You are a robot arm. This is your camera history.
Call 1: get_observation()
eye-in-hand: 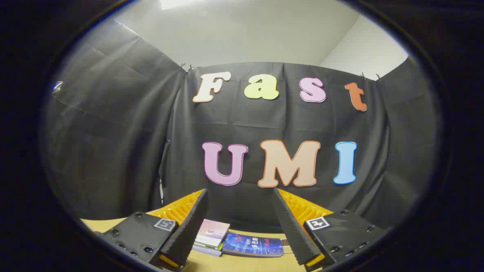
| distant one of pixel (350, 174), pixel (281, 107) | pixel (281, 107) |
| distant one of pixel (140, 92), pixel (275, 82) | pixel (275, 82) |
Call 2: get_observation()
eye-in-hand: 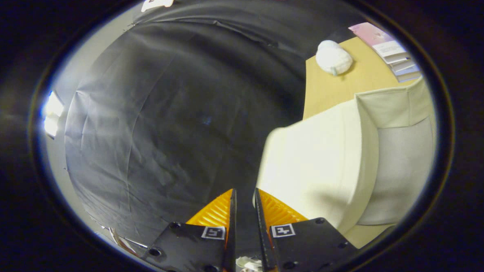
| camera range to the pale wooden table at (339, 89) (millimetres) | 347 |
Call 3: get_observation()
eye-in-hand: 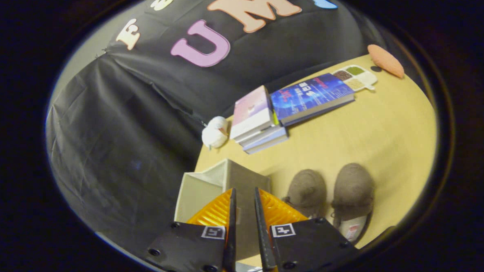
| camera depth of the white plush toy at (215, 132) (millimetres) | 624 |
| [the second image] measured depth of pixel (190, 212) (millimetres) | 460 |
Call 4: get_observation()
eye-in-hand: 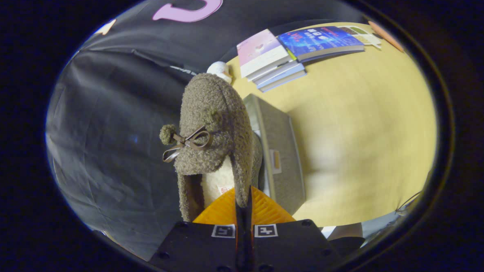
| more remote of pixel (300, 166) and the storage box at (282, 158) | pixel (300, 166) |
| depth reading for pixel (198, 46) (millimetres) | 607 |
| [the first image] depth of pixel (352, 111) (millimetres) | 754 |
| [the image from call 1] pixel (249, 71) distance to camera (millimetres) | 1145 |
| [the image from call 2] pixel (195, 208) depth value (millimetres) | 471 |
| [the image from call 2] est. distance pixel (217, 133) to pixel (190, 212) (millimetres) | 421 |
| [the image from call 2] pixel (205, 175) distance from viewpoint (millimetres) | 500 |
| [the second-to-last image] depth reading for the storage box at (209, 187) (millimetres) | 382 |
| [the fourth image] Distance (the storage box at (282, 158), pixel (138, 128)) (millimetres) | 701 |
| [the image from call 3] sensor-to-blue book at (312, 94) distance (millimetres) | 382 |
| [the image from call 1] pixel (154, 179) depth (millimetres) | 841 |
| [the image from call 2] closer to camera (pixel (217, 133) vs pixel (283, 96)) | pixel (217, 133) |
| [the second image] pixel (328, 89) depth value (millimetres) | 399 |
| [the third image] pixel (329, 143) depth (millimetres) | 305 |
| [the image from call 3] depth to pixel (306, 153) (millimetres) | 346 |
